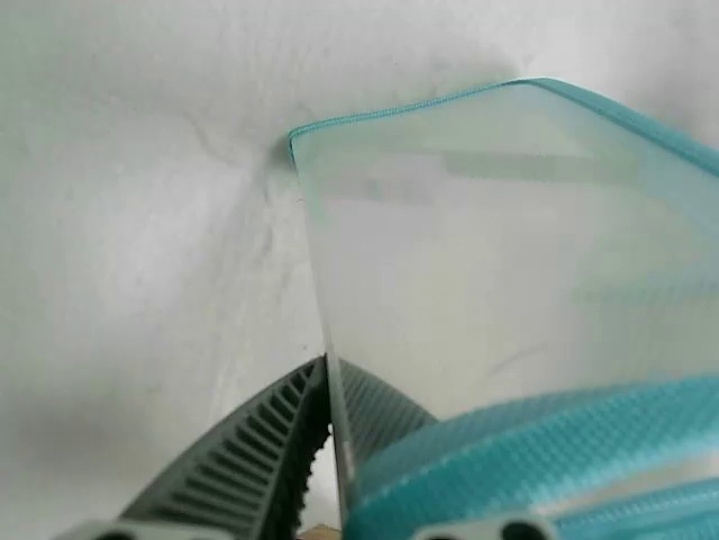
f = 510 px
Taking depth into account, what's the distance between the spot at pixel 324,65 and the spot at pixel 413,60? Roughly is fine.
approximately 4 cm
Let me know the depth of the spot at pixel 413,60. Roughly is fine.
approximately 24 cm
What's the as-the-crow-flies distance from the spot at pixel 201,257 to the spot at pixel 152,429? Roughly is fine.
approximately 10 cm
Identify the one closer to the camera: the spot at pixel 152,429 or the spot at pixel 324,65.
the spot at pixel 324,65
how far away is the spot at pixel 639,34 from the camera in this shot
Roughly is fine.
approximately 23 cm
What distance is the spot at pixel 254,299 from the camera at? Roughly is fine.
approximately 26 cm
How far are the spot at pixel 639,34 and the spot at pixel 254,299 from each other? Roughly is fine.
approximately 22 cm
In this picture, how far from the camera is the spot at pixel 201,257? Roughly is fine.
approximately 26 cm
